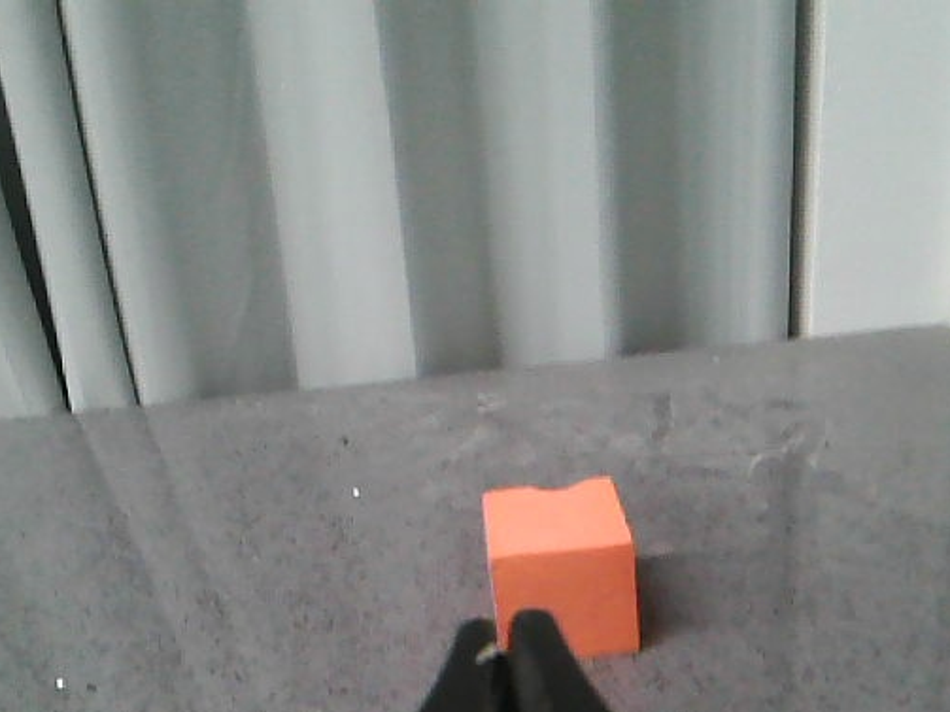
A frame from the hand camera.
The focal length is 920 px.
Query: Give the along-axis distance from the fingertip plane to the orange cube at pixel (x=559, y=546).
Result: 0.241 metres
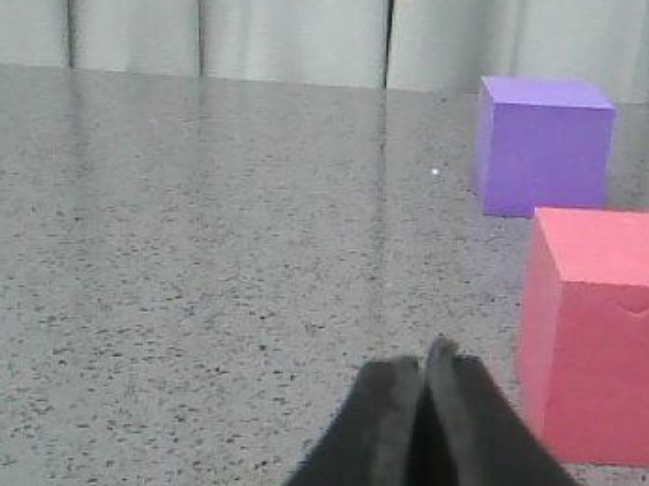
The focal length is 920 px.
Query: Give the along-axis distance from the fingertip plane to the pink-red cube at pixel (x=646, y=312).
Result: 0.139 metres
